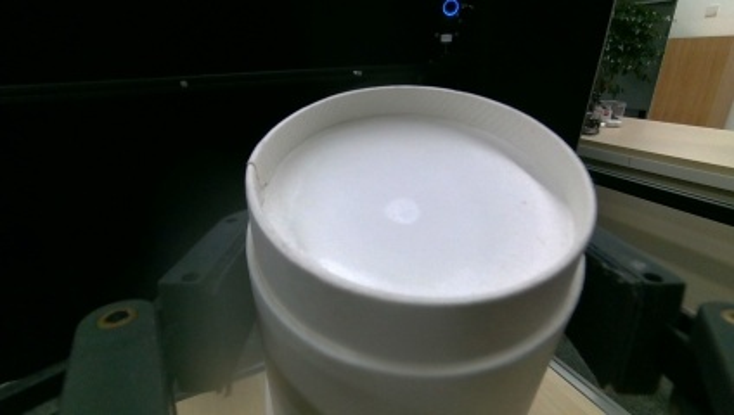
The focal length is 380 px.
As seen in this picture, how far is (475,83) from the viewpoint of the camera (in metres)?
1.249

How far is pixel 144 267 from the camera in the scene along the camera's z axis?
1.134m

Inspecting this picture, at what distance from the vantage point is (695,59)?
3.101m

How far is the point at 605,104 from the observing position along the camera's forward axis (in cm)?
167.0

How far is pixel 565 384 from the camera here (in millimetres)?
517

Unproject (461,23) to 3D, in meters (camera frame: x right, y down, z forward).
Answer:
(0.308, -0.596, 1.214)

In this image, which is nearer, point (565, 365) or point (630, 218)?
point (565, 365)

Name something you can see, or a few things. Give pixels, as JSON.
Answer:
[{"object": "cup", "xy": [416, 260]}]

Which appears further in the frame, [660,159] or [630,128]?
[630,128]

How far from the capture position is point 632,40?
3.501 meters

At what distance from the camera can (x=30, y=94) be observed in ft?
2.961

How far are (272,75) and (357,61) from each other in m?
0.277

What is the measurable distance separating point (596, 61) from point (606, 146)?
43.0 cm

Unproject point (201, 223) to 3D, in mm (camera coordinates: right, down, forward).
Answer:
(-505, 52, 1151)

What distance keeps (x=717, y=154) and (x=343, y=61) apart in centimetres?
122.0

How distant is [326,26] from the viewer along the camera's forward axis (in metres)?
1.130

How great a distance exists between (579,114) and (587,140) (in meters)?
0.379

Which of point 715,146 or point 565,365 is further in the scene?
point 715,146
